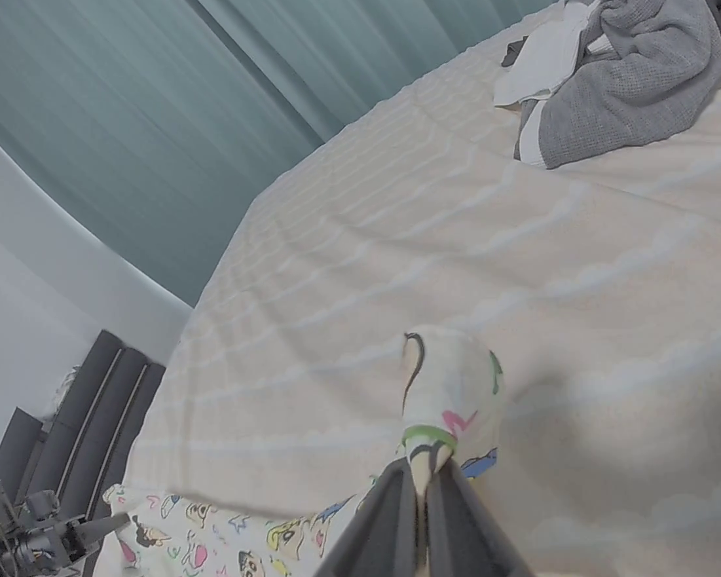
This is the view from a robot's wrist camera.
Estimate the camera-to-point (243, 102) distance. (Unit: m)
1.27 m
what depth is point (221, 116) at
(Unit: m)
1.33 m
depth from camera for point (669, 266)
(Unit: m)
0.15 m
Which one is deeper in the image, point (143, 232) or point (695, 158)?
point (143, 232)
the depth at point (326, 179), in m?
0.77 m
